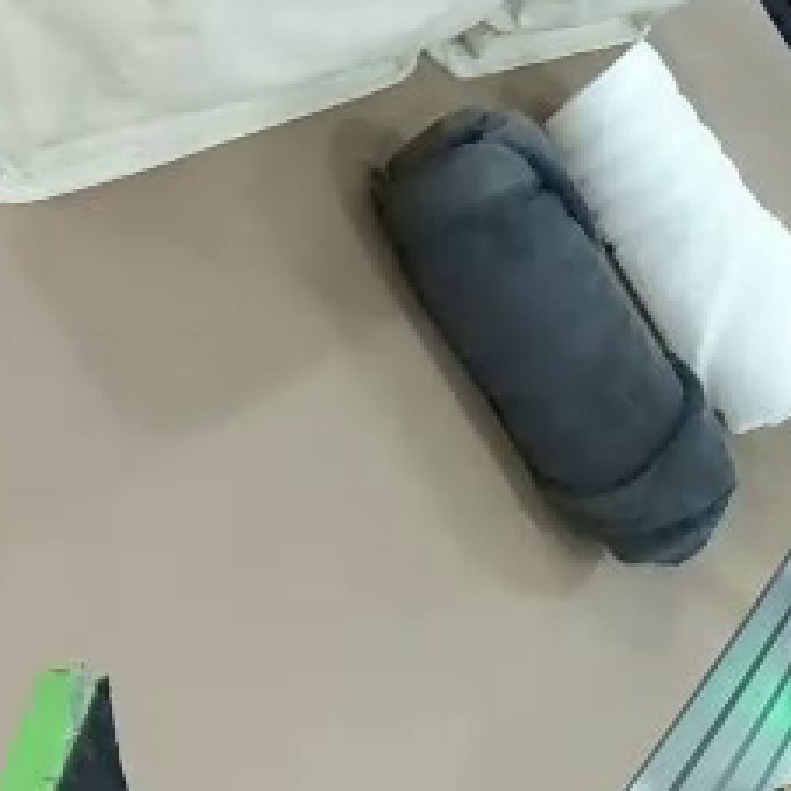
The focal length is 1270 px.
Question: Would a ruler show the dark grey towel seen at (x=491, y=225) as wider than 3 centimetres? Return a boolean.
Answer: true

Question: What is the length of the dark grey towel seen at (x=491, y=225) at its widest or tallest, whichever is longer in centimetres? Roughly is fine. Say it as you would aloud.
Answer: twenty-one centimetres

